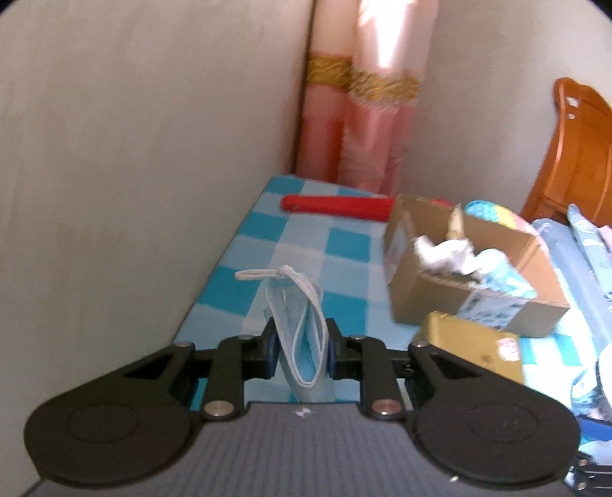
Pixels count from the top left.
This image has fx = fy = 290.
**Question:** Verify: point (x=244, y=484) has smaller depth from the camera than the checked counter near (x=344, y=245).
**Answer:** Yes

**Question:** closer one? point (x=211, y=202) / point (x=394, y=226)
**Answer:** Point (x=211, y=202)

**Question:** Is point (x=297, y=227) in front of point (x=90, y=143), as seen from the camera?
**Answer:** No

**Question:** Estimate how far from the lens point (x=381, y=25) is. Measure in centimetres. No need to be exact.
**Answer:** 32cm

